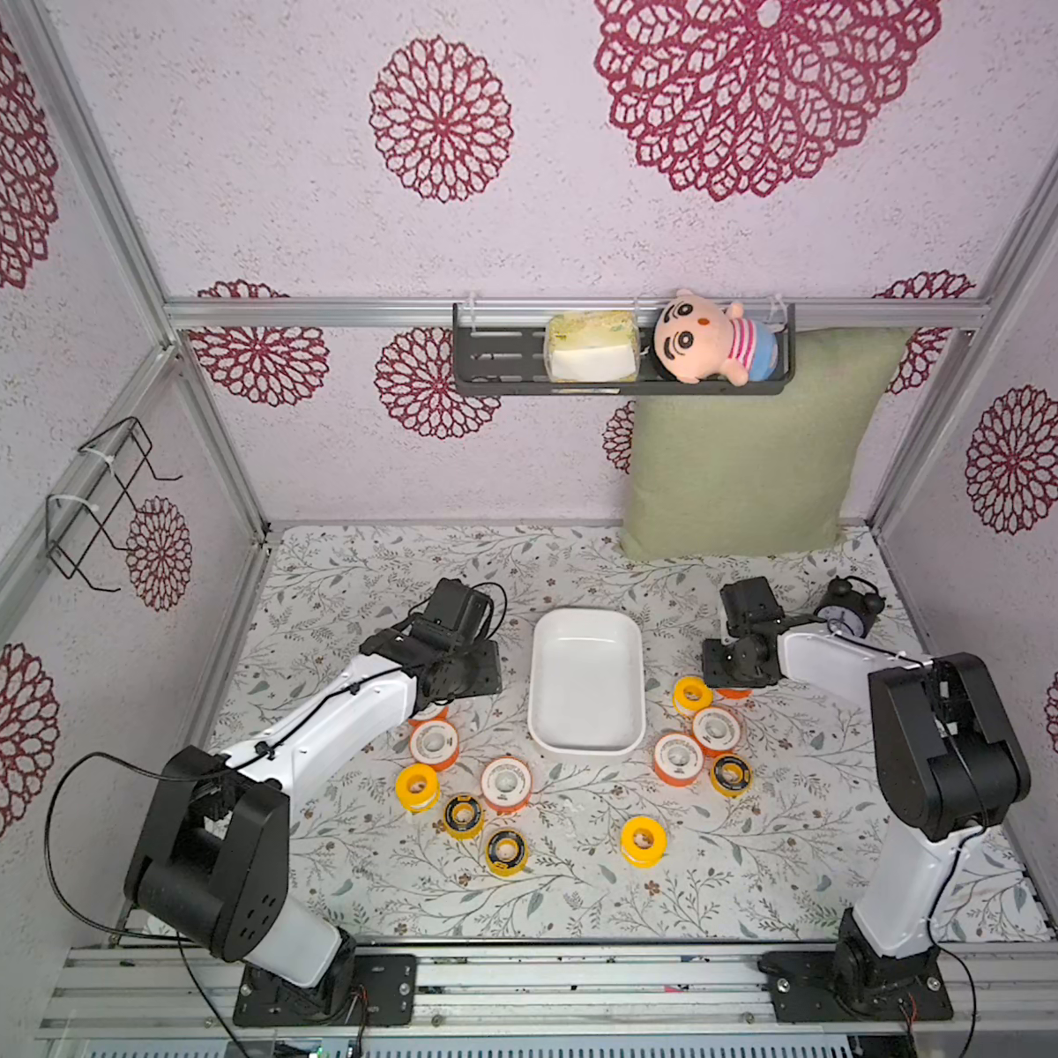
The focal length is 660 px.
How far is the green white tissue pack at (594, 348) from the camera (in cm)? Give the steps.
Opposite edges: (545, 348), (642, 348)
Actual span ≈ 13.5 cm
Apparent span = 642 - 545 = 97 px
Depth = focal length * actual span / apparent span = 660 * 13.5 / 97 = 91.9 cm
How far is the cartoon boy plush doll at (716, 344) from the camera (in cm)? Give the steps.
Opposite edges: (654, 326), (778, 362)
Actual span ≈ 17.3 cm
Apparent span = sqrt((778 - 654)^2 + (362 - 326)^2) = 129 px
Depth = focal length * actual span / apparent span = 660 * 17.3 / 129 = 88.5 cm
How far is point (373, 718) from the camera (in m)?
0.569
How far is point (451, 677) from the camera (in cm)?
67.9
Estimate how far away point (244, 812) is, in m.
0.436
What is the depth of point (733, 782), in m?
0.907
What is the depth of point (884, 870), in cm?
61.5
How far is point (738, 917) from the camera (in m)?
0.812
